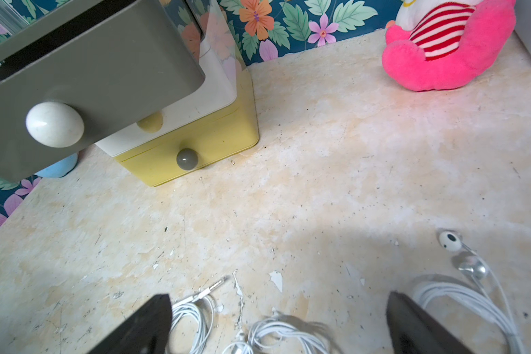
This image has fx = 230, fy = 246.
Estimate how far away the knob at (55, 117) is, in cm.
14.8
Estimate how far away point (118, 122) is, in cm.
17.8
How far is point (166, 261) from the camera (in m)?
0.28
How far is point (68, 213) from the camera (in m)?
0.43
